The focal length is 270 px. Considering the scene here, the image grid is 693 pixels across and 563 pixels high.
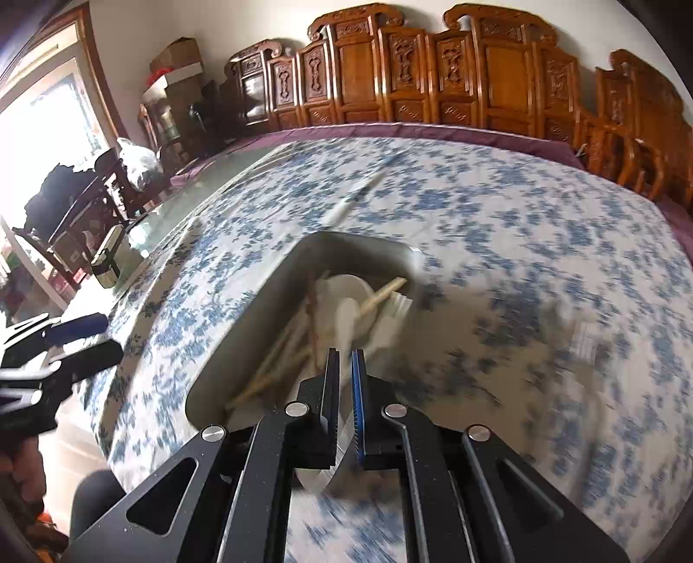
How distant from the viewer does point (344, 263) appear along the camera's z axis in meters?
0.272

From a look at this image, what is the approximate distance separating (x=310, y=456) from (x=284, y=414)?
0.63 inches

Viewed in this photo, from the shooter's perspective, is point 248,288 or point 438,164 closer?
point 248,288

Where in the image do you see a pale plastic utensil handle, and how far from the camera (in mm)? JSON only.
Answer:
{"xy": [346, 320], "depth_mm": 218}

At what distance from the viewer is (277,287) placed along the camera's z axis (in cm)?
23.6

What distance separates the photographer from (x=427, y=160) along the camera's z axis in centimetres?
44.9

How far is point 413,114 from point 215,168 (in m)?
0.890

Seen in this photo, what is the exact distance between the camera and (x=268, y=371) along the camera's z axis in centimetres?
22.3

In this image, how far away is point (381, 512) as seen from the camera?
136 millimetres

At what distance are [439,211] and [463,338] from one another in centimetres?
19.4

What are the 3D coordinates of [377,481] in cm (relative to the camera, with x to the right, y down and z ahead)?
(2.2, 13.2, 15.2)

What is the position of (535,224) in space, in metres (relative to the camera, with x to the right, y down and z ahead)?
(0.259, -0.093, 0.288)

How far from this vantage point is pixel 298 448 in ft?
0.222

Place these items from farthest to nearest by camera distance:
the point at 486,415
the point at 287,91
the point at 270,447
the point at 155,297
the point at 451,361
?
the point at 287,91 → the point at 155,297 → the point at 451,361 → the point at 486,415 → the point at 270,447

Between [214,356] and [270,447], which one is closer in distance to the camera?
[270,447]

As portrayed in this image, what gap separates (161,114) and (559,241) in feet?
6.999

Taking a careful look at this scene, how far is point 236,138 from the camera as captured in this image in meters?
1.494

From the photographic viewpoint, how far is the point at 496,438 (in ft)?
0.201
